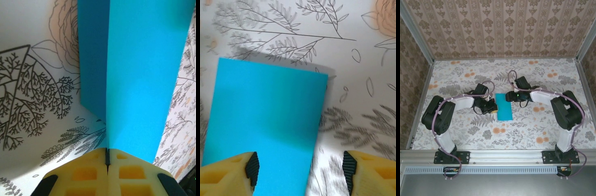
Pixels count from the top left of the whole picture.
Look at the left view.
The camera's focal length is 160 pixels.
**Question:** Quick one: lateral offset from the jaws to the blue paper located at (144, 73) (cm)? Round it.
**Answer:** 3 cm to the right

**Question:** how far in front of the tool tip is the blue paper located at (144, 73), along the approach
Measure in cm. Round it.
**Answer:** 4 cm

